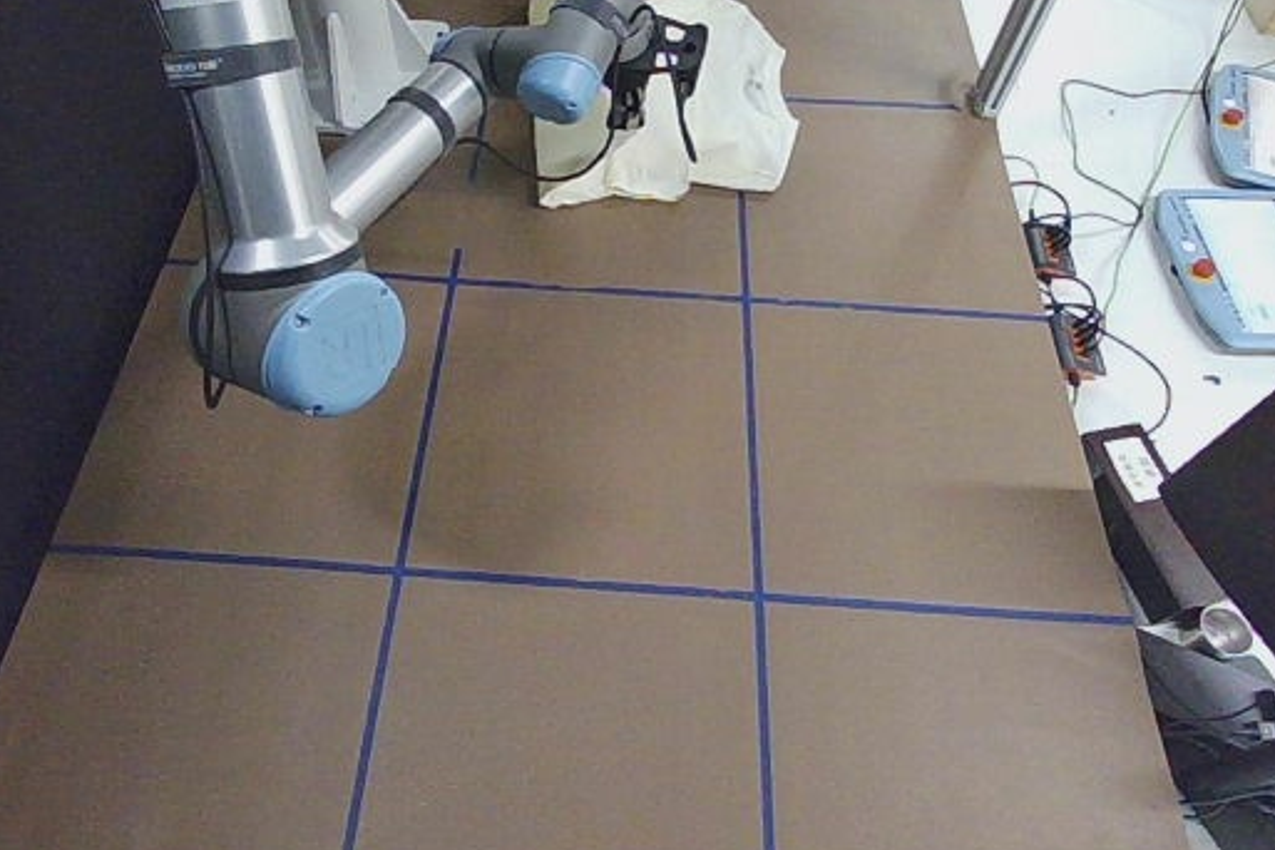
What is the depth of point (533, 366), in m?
1.167
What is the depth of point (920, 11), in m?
1.591
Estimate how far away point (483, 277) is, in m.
1.256
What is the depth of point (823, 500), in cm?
106.7
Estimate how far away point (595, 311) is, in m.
1.222
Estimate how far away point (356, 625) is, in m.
0.985
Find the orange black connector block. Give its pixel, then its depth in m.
(1050, 244), 1.375 m
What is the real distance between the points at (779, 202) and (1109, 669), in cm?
70.2
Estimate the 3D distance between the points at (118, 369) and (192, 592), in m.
0.351
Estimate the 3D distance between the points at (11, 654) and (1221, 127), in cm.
187.9
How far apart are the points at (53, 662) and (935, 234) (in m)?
1.210
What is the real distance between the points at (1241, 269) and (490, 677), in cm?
123.1
